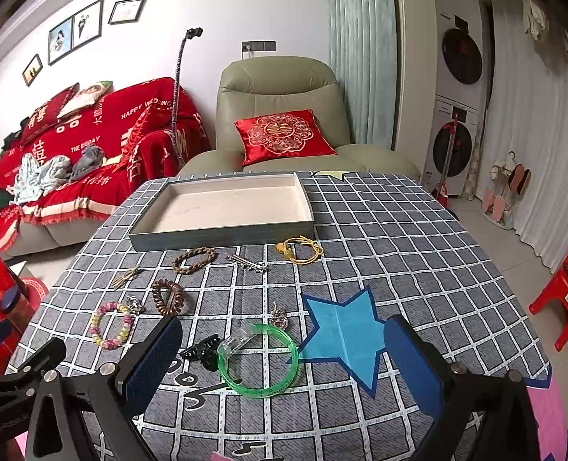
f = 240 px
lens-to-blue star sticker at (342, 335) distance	22.1 centimetres.
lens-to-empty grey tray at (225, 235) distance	33.5 centimetres.
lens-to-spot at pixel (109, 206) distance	95.6 centimetres.
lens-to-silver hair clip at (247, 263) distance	30.9 centimetres.
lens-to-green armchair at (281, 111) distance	123.1 centimetres.
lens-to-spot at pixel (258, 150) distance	100.6 centimetres.
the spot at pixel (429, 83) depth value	99.6 centimetres.
